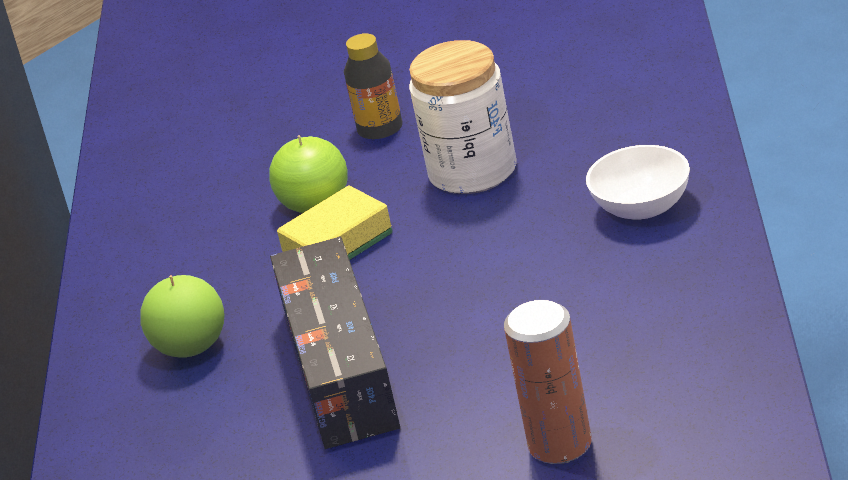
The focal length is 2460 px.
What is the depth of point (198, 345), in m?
2.191
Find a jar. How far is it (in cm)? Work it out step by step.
Pixel: (462, 117)
Endpoints: (447, 42), (477, 192)
Size in pixels = √((477 − 447)² + (192 − 42)²) = 153 px
Actual size ≈ 14.6 cm
Depth = focal length × actual size / size in pixels = 2460 × 14.6 / 153 = 234.7 cm
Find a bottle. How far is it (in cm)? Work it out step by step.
Pixel: (371, 89)
Endpoints: (359, 34), (382, 137)
Size in pixels = √((382 − 359)² + (137 − 34)²) = 106 px
Actual size ≈ 10.8 cm
Depth = focal length × actual size / size in pixels = 2460 × 10.8 / 106 = 250.6 cm
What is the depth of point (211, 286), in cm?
221.4
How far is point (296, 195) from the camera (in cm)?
234.1
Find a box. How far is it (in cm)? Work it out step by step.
Pixel: (335, 343)
Endpoints: (297, 353), (373, 330)
Size in pixels = √((373 − 297)² + (353 − 330)²) = 79 px
Actual size ≈ 6.7 cm
Depth = focal length × actual size / size in pixels = 2460 × 6.7 / 79 = 208.6 cm
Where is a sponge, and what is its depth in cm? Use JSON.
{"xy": [339, 220], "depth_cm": 229.9}
